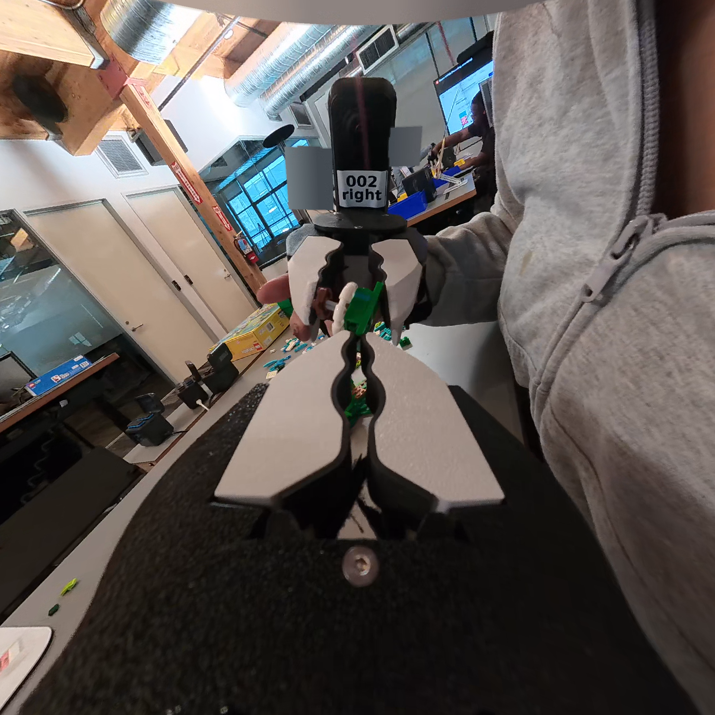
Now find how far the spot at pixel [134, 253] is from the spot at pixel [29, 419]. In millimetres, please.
3504 millimetres

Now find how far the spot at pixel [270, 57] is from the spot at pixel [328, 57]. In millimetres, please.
936 millimetres

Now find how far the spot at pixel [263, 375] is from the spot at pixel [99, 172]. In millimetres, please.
5020 millimetres

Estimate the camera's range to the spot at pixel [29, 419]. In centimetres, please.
133.9 centimetres

